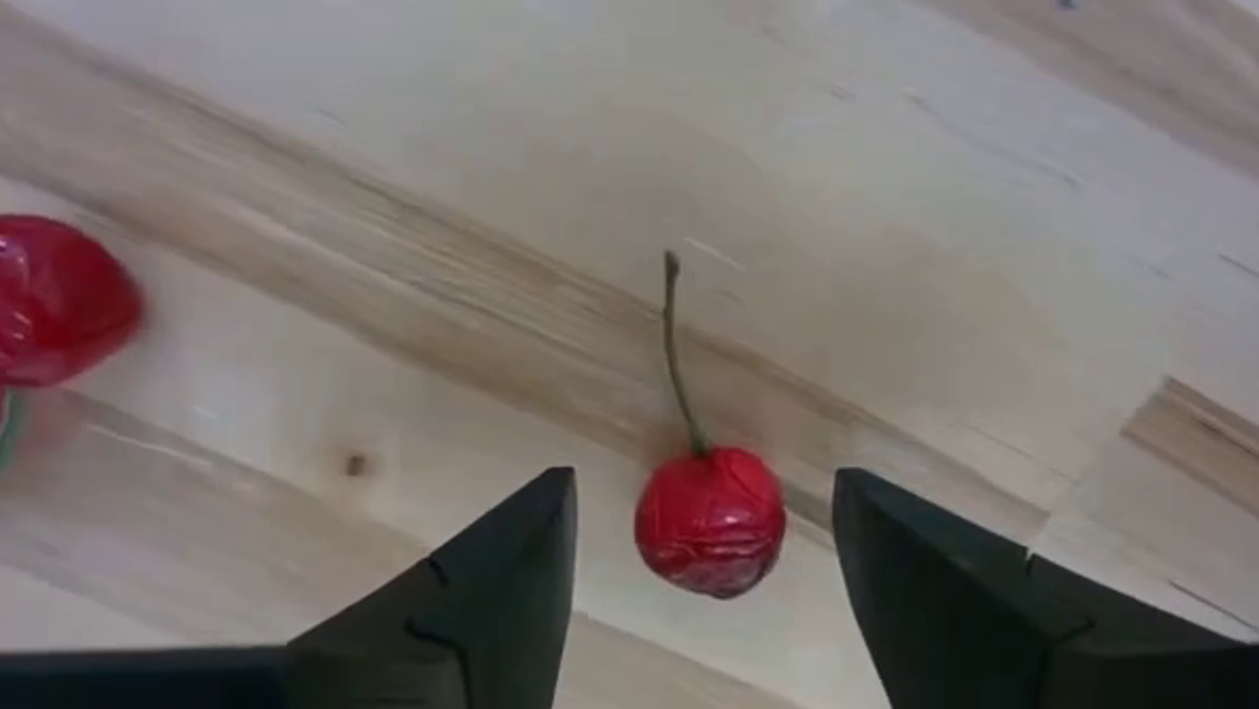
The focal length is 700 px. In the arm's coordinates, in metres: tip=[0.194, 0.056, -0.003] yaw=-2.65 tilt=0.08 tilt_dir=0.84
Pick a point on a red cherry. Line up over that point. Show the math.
Red cherry: pixel (710, 529)
Spot straight below the gripper: (727, 499)
Offset right in the image ≈ -0.002 m
Offset up in the image ≈ 0.000 m
Image right, in the arm's axes = (cos(yaw), sin(yaw)) = (cos(-2.65), sin(-2.65)) = (-0.882, -0.472)
Image up, in the arm's axes = (-sin(yaw), cos(yaw)) = (0.472, -0.882)
Move = offset right × image right + offset up × image up = -0.002 × (-0.882, -0.472) + 0.000 × (0.472, -0.882) = (0.002, 0.001) m
New position = tip + move = (0.194, 0.056) + (0.002, 0.001) = (0.196, 0.057) m
Length of the move = √(0.002² + 0.001²) = 0.002 m
Lined up before the move (within 0.02 m)? 0.002 < 0.02, so yes
